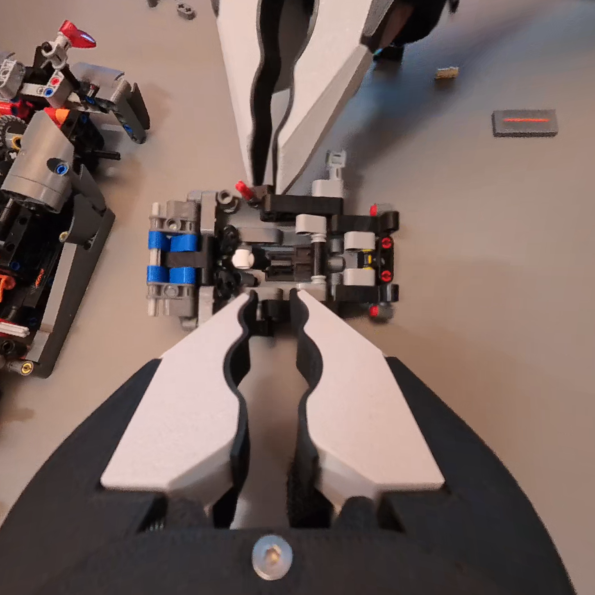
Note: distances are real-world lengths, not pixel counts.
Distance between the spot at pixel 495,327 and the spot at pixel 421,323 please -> 1.4 in
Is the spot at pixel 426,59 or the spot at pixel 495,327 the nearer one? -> the spot at pixel 495,327
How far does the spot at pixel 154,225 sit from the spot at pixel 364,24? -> 4.5 in
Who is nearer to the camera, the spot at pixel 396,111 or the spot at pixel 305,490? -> the spot at pixel 305,490
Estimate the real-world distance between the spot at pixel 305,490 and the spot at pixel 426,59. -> 10.4 in
